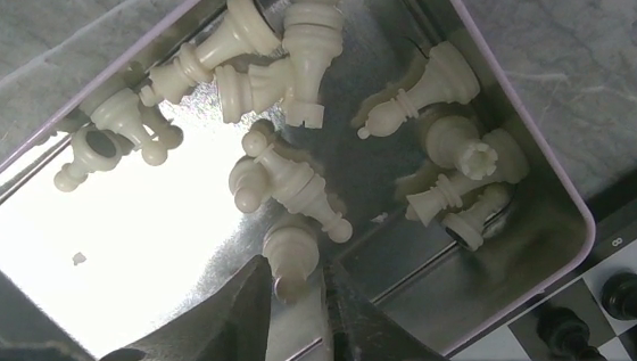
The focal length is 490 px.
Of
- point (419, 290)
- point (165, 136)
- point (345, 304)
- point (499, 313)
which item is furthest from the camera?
point (419, 290)

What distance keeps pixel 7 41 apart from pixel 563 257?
179 millimetres

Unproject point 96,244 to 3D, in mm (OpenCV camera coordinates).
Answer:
(-79, 23, 172)

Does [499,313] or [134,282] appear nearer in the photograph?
[499,313]

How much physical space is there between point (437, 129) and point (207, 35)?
79 millimetres

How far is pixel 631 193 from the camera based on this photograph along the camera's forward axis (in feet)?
0.563

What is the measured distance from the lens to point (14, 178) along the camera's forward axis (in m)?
0.163

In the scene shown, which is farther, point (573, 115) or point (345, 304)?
point (573, 115)

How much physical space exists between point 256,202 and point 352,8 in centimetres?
6.8

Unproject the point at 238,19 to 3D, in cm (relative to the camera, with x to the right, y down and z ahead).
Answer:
(-2.2, -4.4, 13.9)

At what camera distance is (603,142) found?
0.582ft

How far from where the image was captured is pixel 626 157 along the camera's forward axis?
18.0 cm

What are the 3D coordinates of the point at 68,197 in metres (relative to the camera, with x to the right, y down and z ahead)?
(-0.085, 0.006, 0.166)

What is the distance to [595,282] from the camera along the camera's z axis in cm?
17.4

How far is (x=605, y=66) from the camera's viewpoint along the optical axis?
0.170 meters

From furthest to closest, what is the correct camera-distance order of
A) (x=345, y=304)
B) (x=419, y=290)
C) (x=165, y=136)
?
(x=419, y=290)
(x=165, y=136)
(x=345, y=304)

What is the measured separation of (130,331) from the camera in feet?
0.598

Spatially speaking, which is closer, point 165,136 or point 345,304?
point 345,304

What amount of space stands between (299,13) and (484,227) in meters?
0.094

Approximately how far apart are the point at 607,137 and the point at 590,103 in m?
0.015

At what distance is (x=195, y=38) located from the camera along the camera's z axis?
0.505 feet

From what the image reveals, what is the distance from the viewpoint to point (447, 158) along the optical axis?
16.1cm

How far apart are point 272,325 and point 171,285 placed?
0.133 ft
